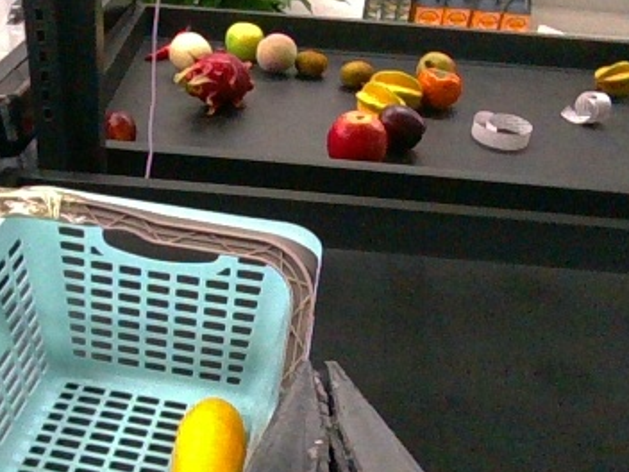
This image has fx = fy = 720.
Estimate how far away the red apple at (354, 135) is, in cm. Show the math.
Physical span ≈ 9.3 cm
Edges: (327, 135), (386, 135)
Span in the image = 386 - 327 = 59 px
Depth = focal length · physical span / span in the image = 720 · 9.3 / 59 = 113.5 cm
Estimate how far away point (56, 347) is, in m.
0.707
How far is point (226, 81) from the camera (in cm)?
126.0
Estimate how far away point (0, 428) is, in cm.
62.0
